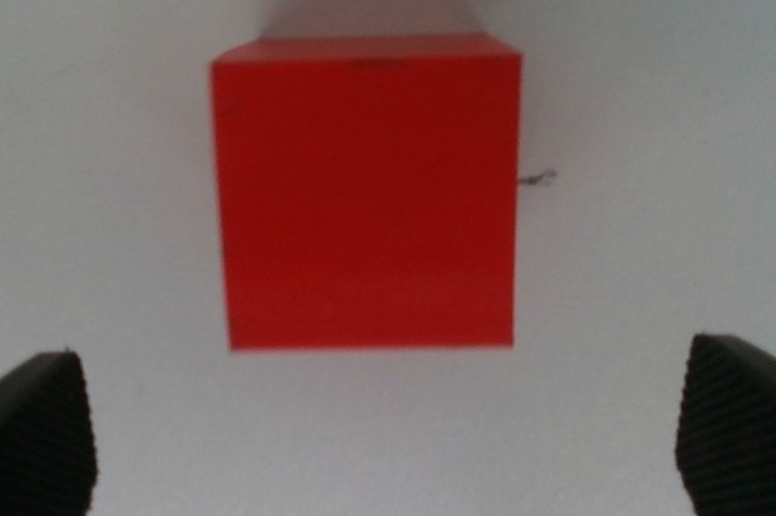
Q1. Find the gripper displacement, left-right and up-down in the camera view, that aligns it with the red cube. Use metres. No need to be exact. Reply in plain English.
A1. Needs 0.00 m left and 0.03 m up to point at the red cube.

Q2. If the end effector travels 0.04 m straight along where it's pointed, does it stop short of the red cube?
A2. no

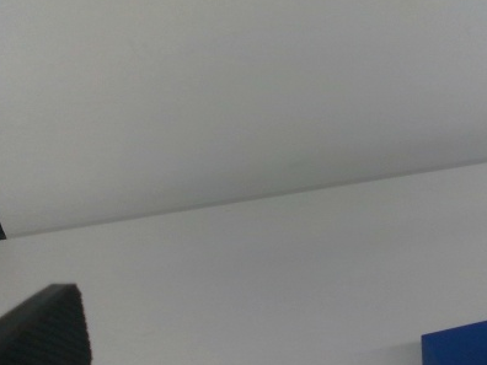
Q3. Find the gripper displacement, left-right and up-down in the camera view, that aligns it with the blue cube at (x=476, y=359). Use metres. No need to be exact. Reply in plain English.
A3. Needs 0.09 m right and 0.12 m down to point at the blue cube at (x=476, y=359).

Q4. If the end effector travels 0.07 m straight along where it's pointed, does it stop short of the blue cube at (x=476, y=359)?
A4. yes

